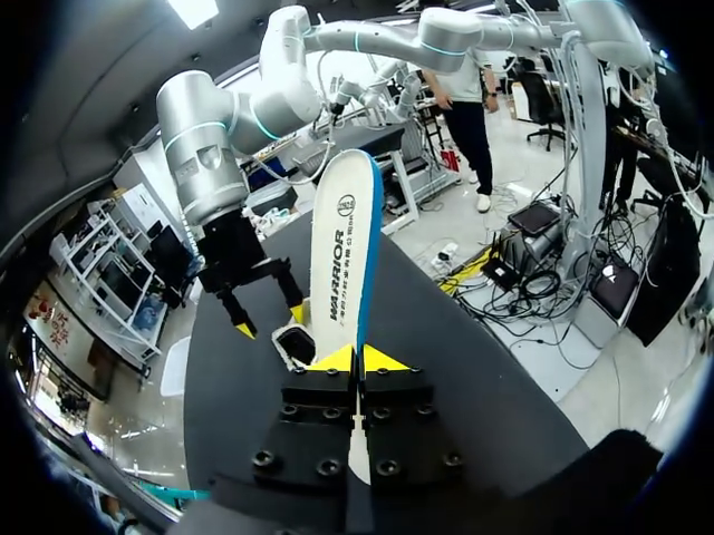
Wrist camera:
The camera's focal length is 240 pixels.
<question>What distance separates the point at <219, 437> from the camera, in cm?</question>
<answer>32.3cm</answer>
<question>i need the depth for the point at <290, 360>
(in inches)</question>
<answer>12.4in</answer>
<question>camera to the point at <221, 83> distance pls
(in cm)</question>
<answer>275.4cm</answer>
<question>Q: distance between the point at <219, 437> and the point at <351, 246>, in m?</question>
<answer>0.514m</answer>
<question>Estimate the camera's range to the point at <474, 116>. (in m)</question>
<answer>1.193m</answer>
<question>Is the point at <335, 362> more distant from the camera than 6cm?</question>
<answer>yes</answer>
